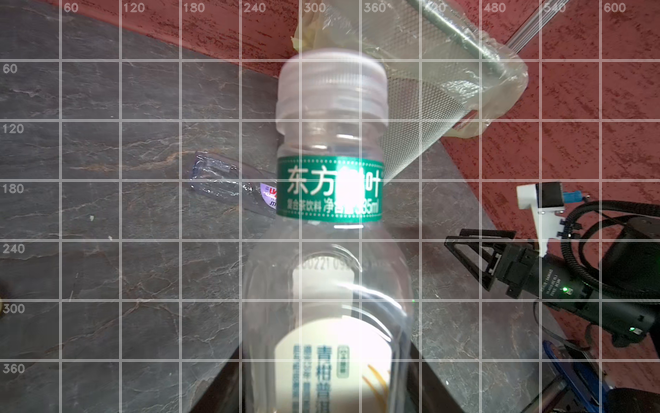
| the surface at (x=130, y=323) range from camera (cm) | 22.1 |
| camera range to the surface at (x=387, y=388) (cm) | 6.3 |
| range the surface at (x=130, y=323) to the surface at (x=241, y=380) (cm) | 22.9 |
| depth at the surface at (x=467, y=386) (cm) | 36.9 |
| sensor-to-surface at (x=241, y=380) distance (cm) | 7.0 |
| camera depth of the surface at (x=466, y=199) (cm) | 71.0 |
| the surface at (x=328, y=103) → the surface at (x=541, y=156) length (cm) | 85.1 |
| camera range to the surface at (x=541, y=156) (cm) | 67.7 |
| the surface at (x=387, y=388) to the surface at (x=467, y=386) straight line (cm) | 41.9 |
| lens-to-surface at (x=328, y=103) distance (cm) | 7.0 |
